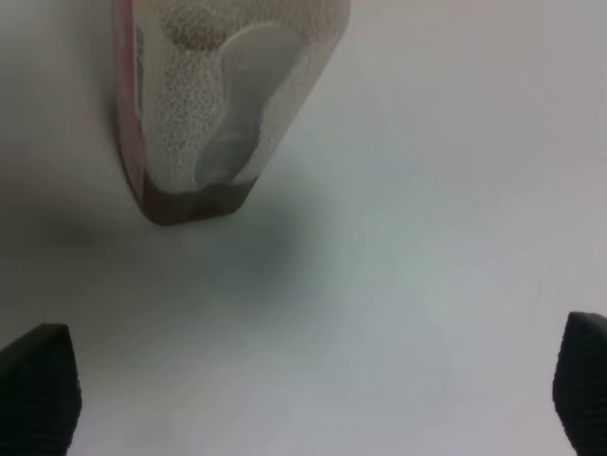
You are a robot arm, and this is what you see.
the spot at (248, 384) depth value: 7.6 in
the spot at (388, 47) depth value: 10.0 in
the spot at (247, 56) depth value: 4.4 in
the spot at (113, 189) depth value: 7.8 in
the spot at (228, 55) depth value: 4.3 in
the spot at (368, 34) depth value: 10.0 in
